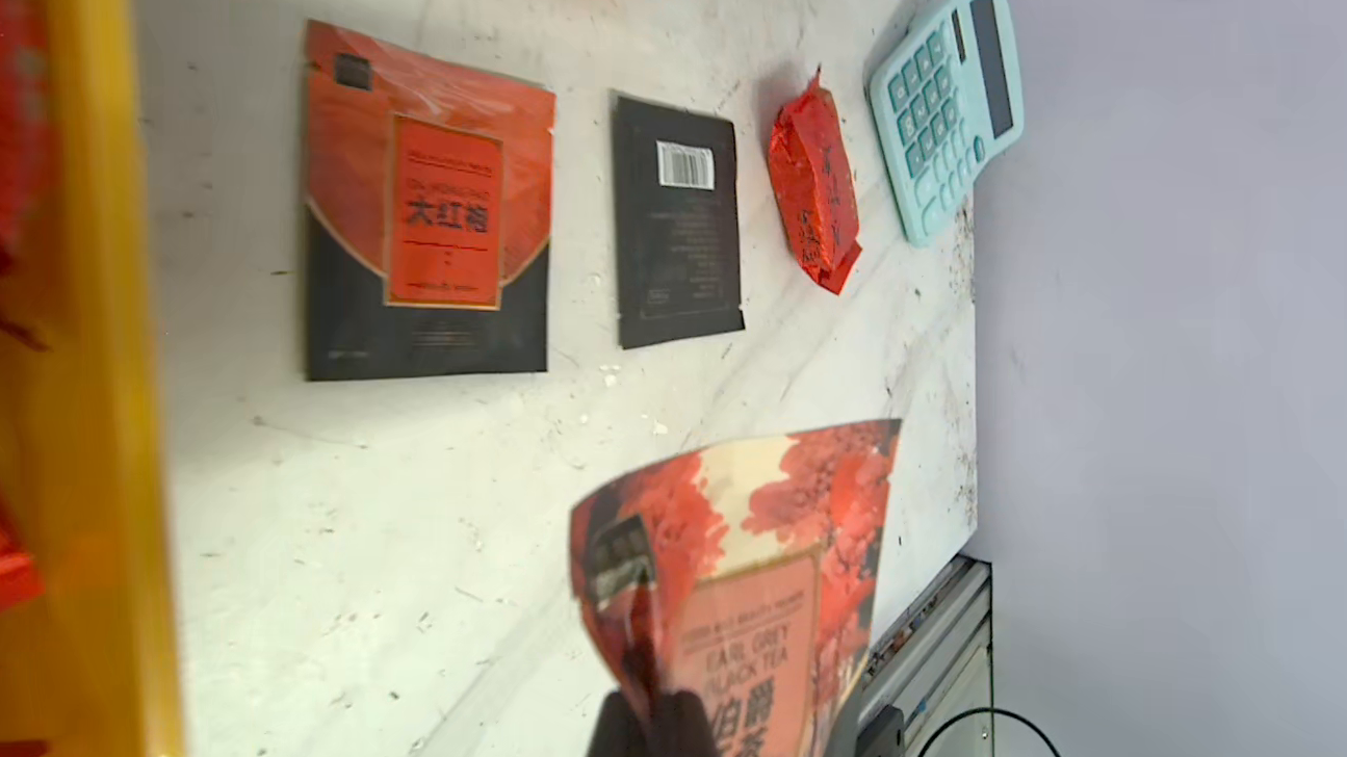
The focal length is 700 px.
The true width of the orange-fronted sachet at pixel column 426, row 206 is 76 millimetres.
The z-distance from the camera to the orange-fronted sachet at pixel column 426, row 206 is 205 millimetres.
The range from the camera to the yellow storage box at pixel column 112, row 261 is 100 millimetres.
